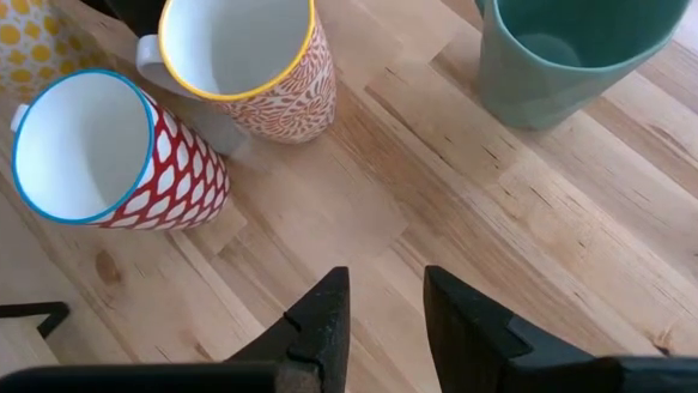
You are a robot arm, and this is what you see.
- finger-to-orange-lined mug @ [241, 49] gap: 19 centimeters
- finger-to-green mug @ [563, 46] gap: 25 centimeters
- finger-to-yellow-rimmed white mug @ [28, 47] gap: 29 centimeters
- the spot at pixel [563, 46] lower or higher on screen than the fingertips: higher
